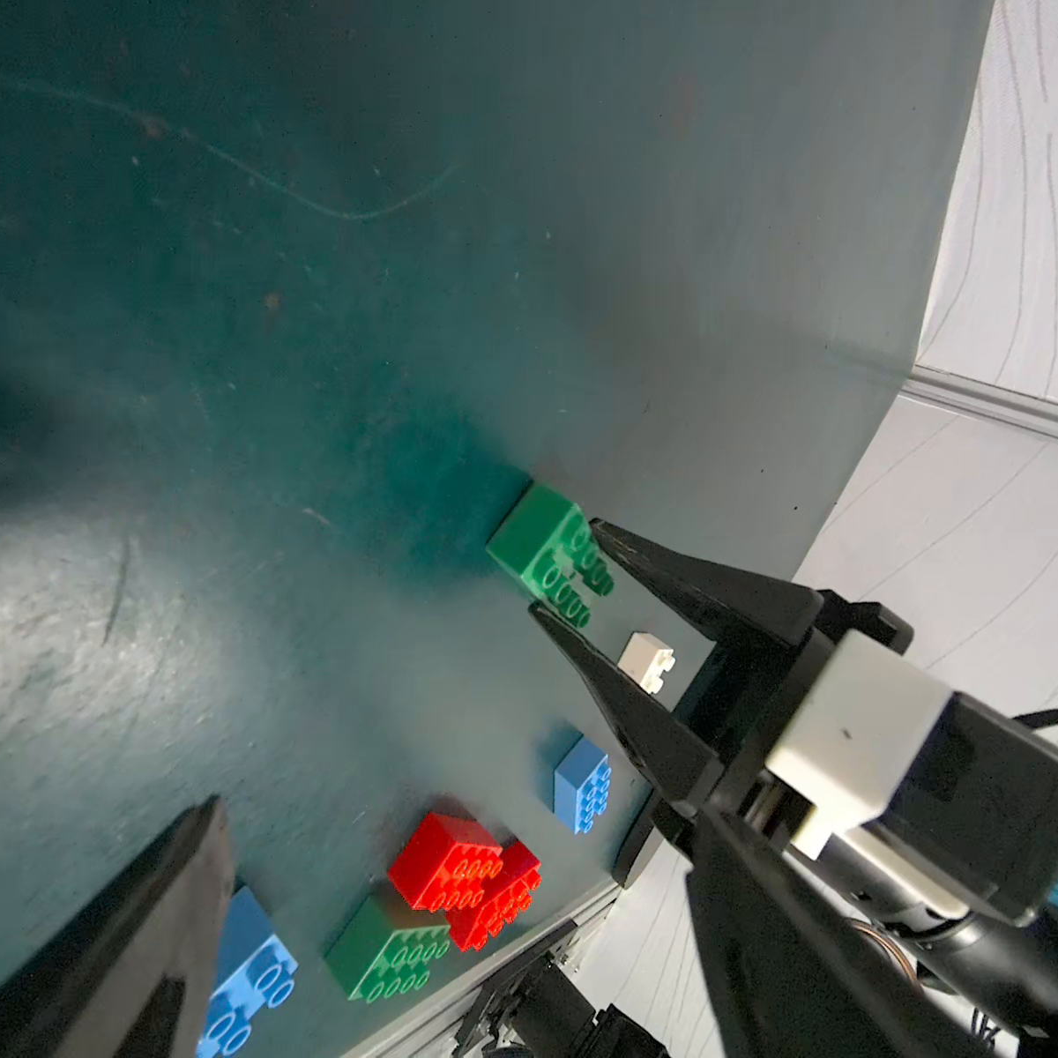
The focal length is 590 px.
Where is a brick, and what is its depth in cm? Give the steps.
Position in the image: (546, 551)
Endpoints: (530, 592), (586, 519)
Size in the image = √((586 - 530)² + (592 - 519)²) = 92 px
Real size ≈ 3.2 cm
Depth = focal length × real size / size in the image = 590 × 3.2 / 92 = 20.5 cm
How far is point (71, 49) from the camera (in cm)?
8.2
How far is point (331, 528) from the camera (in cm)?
15.3
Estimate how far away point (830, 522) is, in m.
0.781
